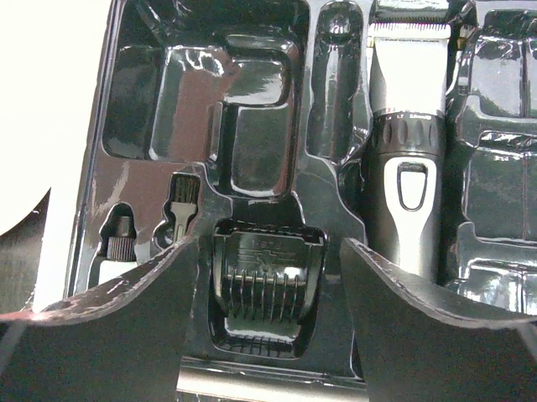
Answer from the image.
**Question:** Drawing a vertical divider line midway between the comb at (267, 289) and the clipper at (405, 160), which side of it is the clipper at (405, 160) on, right or left? Return JSON.
**Answer:** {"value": "right"}

**Question:** If the robot finishes with the comb at (267, 289) and moves on to the clipper at (405, 160), is its sideways motion in the image to the left or right? Return JSON.
**Answer:** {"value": "right"}

